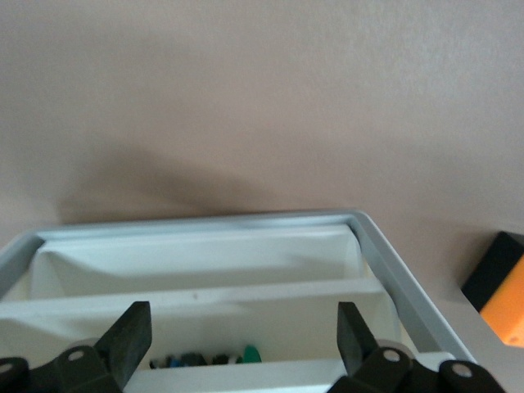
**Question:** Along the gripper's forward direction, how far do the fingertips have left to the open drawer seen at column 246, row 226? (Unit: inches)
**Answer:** 4.0 in

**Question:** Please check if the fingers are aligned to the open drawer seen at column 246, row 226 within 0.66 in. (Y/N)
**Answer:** N

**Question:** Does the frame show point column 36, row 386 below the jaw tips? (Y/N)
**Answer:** Y

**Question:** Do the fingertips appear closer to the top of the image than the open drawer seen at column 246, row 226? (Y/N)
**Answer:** N

